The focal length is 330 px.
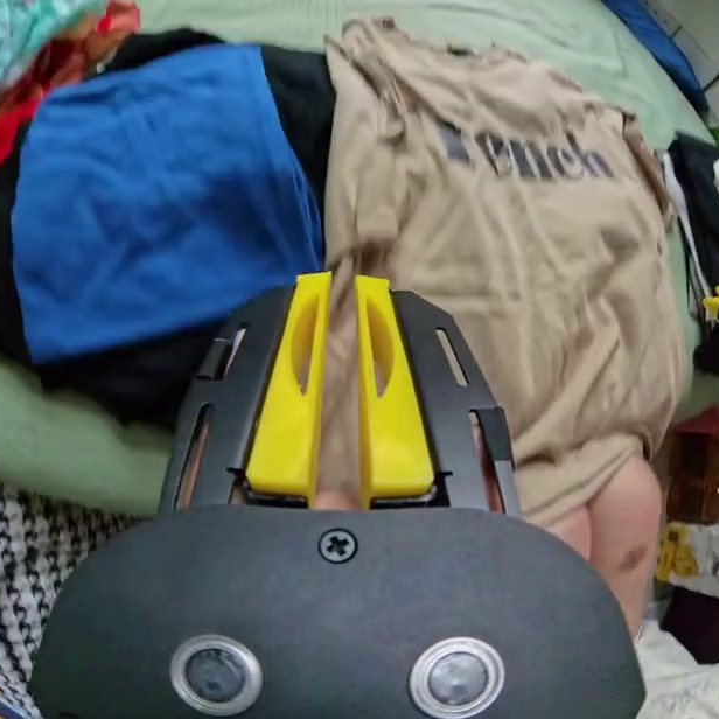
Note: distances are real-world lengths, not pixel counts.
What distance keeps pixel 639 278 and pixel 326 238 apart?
16.13 inches

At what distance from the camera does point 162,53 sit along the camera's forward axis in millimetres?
210

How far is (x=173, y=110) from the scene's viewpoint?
0.188m

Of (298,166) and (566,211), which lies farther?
(566,211)

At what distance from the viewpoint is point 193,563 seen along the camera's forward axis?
4.8 centimetres

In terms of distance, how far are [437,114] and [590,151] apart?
26.2cm

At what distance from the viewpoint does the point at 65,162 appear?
0.159 metres

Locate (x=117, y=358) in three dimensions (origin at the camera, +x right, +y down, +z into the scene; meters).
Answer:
(-0.168, 0.006, 0.193)

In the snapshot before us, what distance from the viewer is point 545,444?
11.88 inches

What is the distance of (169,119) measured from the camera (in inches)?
7.36

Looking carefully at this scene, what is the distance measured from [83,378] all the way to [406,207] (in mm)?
298

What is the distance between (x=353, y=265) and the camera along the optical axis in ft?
0.765

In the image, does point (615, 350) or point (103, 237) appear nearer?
point (103, 237)

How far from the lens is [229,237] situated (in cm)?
20.0

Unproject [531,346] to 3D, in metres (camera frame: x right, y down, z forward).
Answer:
(0.165, -0.008, 0.292)

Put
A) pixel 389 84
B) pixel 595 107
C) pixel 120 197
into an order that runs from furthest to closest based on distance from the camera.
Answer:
pixel 595 107 → pixel 389 84 → pixel 120 197

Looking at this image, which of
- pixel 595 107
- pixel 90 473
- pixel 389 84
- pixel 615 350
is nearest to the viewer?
pixel 90 473

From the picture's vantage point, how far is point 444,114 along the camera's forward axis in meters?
0.284

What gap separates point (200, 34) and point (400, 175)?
0.291 m

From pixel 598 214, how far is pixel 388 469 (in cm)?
44.5

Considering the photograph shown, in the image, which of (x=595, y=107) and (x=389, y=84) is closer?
(x=389, y=84)

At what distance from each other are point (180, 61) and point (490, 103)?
36.6cm

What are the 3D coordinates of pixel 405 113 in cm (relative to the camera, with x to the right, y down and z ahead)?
(5.0, -24.5, 26.9)
